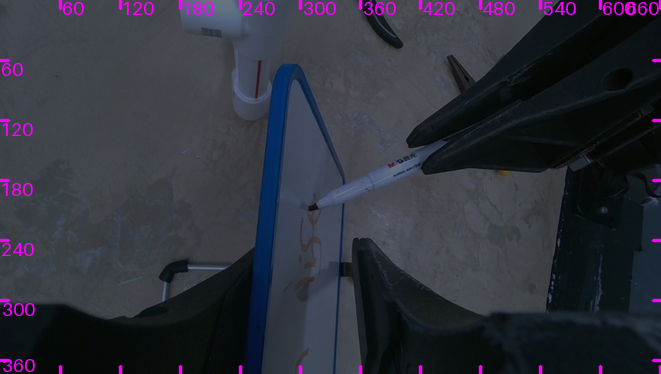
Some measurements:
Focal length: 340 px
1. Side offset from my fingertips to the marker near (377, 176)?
Right 2.8 cm.
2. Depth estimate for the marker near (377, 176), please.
Approximately 16.3 cm.
